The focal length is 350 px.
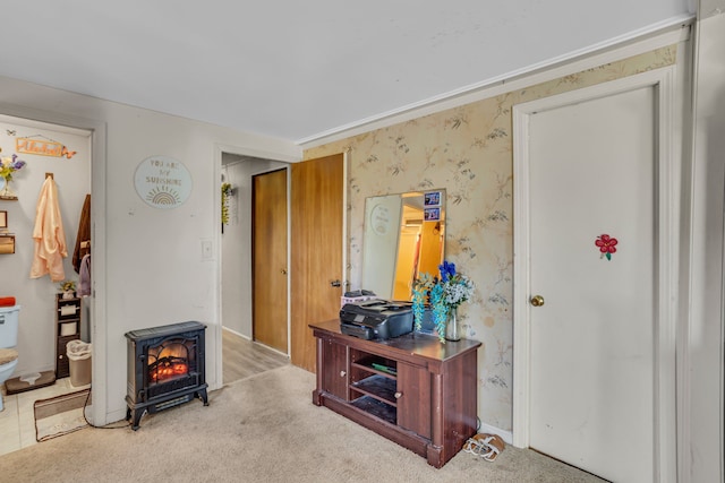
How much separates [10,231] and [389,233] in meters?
3.34

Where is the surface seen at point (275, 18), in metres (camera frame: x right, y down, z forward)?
(-0.39, -1.01, 1.61)

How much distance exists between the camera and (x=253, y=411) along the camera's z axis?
8.84ft

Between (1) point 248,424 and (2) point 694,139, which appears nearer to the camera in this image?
(2) point 694,139

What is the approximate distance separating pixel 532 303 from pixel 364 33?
1790 millimetres

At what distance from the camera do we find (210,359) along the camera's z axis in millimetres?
3061

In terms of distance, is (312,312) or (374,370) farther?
(312,312)

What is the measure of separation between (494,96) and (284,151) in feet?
6.92

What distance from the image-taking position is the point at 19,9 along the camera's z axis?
1.54m

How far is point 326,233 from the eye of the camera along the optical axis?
3.35 metres

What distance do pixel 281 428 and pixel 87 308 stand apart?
2.52m

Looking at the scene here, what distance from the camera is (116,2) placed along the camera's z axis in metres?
1.49

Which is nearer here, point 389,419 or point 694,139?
point 694,139

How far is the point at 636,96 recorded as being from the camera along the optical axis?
1.82m

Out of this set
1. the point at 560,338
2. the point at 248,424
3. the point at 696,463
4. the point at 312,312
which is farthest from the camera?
the point at 312,312

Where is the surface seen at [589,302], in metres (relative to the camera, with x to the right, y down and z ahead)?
(1.27, 0.34, 1.98)

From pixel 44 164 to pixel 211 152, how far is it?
1.64 metres

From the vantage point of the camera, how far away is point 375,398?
2.59 metres

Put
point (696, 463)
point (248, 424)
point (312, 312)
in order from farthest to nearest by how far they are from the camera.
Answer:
1. point (312, 312)
2. point (248, 424)
3. point (696, 463)

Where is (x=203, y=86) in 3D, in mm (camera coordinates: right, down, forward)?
(-1049, -1023, 2336)

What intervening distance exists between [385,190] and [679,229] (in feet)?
6.06

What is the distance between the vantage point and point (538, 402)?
85.0 inches

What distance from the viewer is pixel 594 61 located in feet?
6.28
